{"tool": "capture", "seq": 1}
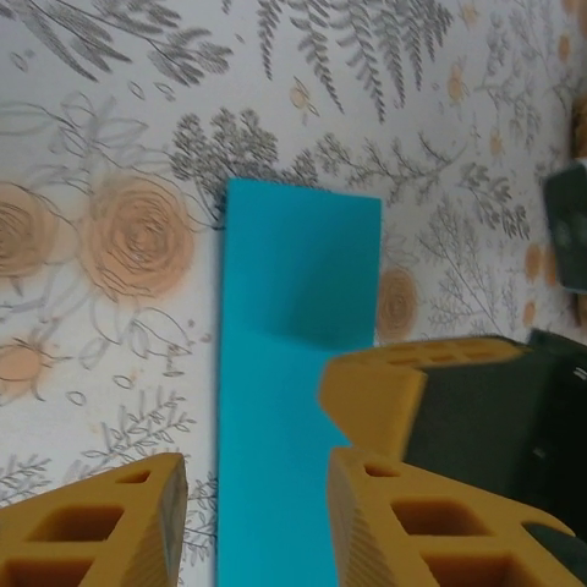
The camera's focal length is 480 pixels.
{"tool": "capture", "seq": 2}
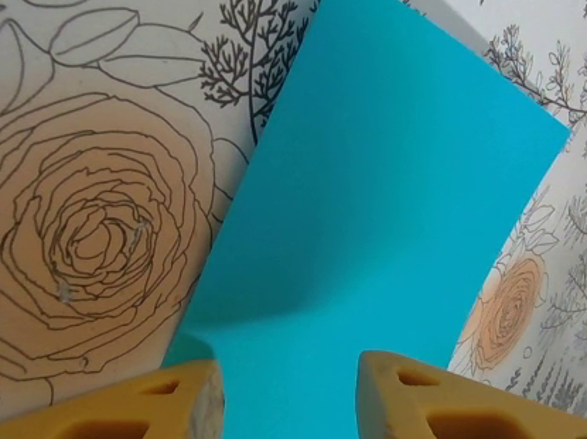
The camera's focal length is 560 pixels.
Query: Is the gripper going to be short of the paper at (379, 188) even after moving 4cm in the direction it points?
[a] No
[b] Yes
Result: [a] No
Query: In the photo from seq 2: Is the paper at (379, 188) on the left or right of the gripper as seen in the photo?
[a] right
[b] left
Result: [a] right
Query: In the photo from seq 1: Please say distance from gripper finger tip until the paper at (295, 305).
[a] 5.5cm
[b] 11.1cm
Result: [b] 11.1cm
